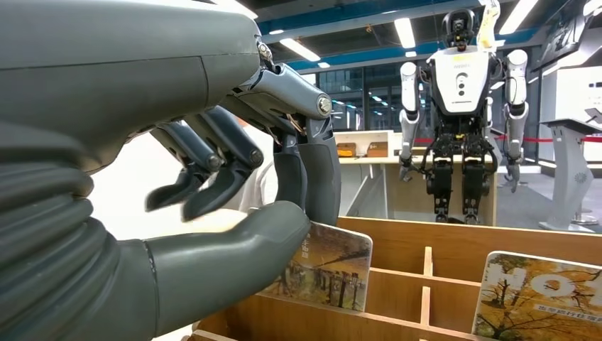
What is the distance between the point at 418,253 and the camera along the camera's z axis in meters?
0.17

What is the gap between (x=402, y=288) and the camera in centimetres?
14.4
